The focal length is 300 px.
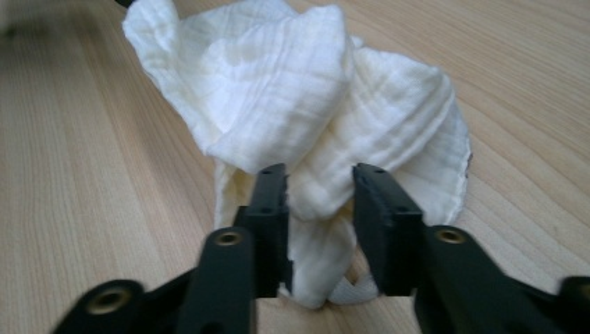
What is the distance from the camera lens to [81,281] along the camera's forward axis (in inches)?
5.11

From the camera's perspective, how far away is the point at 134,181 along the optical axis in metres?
0.15

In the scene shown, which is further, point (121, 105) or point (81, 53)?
point (81, 53)

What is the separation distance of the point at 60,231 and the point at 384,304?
0.15 m

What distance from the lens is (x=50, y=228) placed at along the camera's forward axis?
0.478ft

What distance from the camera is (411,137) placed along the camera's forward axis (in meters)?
0.10

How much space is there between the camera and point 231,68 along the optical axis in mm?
136

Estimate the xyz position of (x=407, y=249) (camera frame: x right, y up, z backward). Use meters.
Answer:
(0.026, -0.019, -0.070)

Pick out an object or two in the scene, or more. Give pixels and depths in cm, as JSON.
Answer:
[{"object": "cloth", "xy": [292, 105], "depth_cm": 9.9}]

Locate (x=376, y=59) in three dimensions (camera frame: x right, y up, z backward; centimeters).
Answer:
(3.1, 4.1, -11.4)

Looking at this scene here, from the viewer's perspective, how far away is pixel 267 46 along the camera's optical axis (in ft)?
0.42

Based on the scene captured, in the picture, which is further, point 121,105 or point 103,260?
point 121,105

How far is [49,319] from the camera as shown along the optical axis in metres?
0.12

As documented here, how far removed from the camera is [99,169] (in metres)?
0.16

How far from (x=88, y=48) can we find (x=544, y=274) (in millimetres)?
299

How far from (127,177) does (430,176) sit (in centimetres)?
14.4

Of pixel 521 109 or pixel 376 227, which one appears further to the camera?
pixel 521 109

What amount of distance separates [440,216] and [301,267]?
0.05 m
